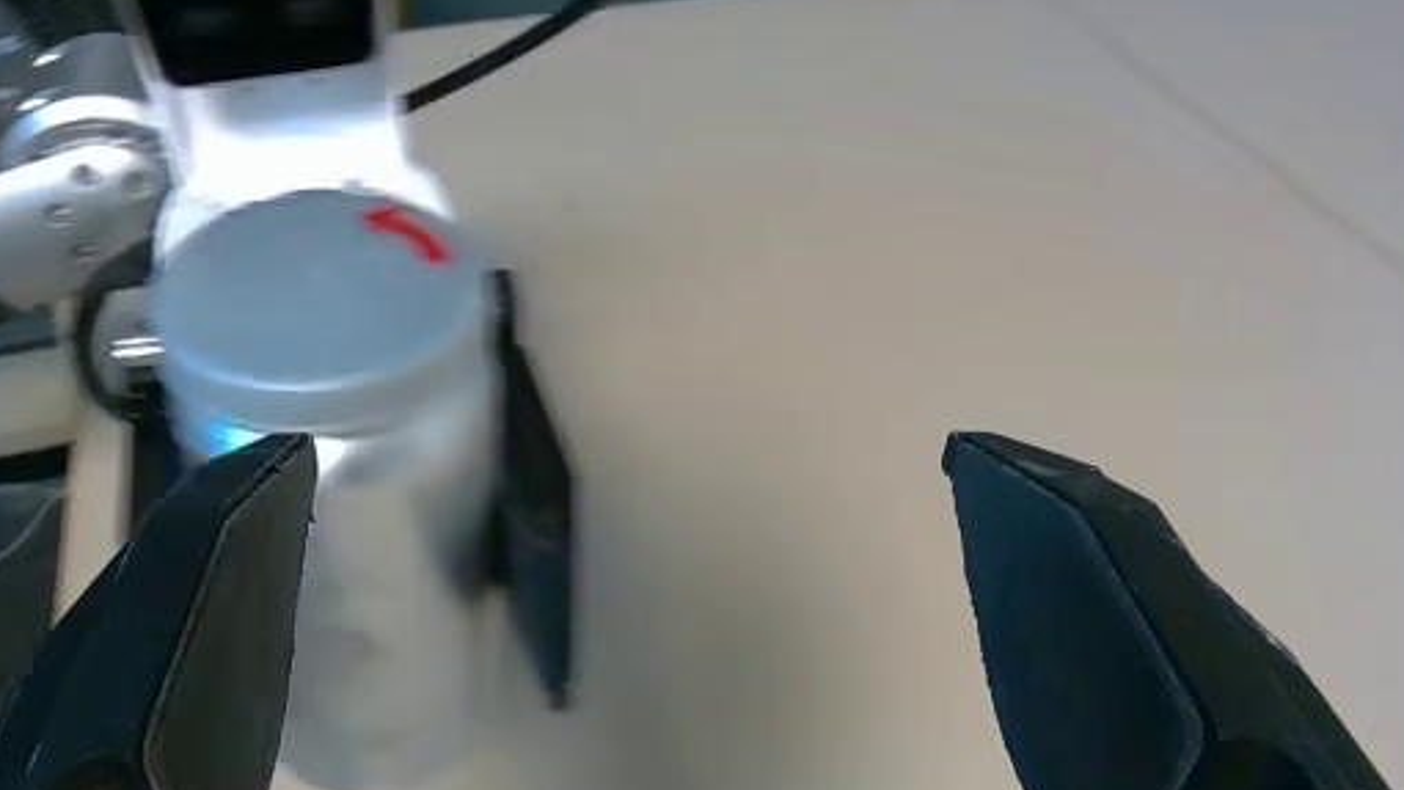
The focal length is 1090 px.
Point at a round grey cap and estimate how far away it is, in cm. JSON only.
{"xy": [320, 312], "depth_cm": 15.6}
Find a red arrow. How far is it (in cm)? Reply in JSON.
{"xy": [392, 218], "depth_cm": 17.1}
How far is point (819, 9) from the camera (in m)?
0.715
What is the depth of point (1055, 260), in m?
0.500
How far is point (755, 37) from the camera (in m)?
0.685
